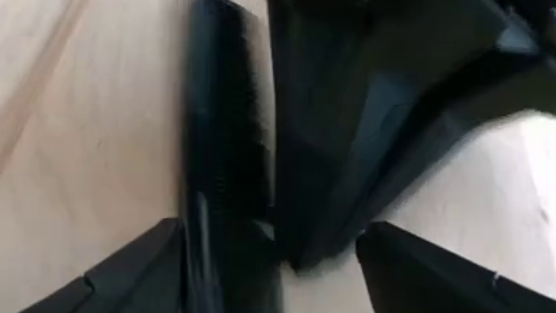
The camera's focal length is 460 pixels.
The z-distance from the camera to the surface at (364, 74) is 11.8 centimetres.
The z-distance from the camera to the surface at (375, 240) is 10.1 centimetres.
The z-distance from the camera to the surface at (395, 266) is 9.2 centimetres.
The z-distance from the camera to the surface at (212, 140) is 11.8 centimetres.
